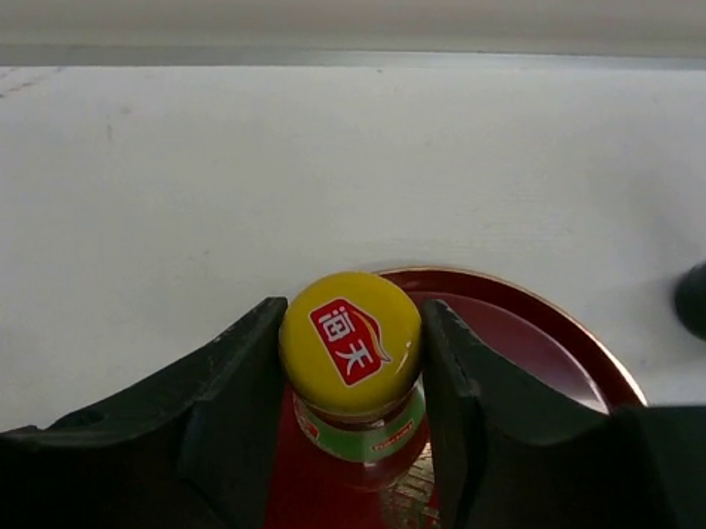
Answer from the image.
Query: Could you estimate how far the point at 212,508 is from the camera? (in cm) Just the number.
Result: 8.0
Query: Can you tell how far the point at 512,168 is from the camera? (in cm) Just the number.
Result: 46.7
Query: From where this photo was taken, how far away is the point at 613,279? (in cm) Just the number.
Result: 43.5
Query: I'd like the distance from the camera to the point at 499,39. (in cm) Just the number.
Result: 51.6
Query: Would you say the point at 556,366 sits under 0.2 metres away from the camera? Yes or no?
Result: No.
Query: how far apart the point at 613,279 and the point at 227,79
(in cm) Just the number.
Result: 35.1
